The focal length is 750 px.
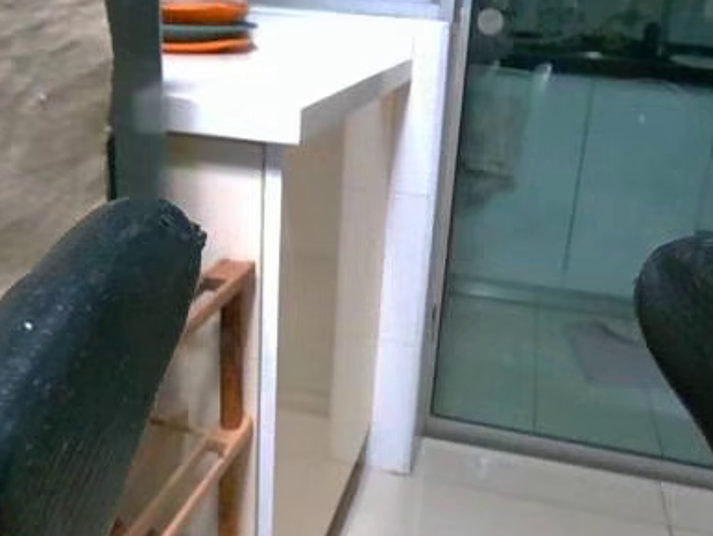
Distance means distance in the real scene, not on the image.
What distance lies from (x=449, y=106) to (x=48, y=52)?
2.652ft

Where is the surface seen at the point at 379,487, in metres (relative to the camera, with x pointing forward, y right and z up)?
(1.313, 0.039, -0.369)

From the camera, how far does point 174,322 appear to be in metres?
0.10

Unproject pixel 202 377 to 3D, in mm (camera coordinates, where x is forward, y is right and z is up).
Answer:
(741, -150, -105)

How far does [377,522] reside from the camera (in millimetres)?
1239

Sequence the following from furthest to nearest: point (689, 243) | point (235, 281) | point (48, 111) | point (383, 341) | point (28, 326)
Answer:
1. point (383, 341)
2. point (235, 281)
3. point (48, 111)
4. point (689, 243)
5. point (28, 326)

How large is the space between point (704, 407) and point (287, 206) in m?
0.65

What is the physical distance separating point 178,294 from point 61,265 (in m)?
0.02

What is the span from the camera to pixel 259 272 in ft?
2.40

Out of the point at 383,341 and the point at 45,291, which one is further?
the point at 383,341

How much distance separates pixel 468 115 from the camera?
1227 millimetres

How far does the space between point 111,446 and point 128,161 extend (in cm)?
44.3

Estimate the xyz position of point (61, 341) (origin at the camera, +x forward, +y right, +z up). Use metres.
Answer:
(0.067, -0.026, -0.006)

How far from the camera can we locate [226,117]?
0.67 m

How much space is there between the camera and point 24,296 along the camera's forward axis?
70 mm

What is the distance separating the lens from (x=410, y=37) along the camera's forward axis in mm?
1065

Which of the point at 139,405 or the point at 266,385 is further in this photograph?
the point at 266,385

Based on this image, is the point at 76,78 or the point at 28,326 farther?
the point at 76,78

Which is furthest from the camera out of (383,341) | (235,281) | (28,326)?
(383,341)

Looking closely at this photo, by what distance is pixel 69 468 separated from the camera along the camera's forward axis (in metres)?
0.07

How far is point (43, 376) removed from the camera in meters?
0.06

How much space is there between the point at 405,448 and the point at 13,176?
1.03 metres
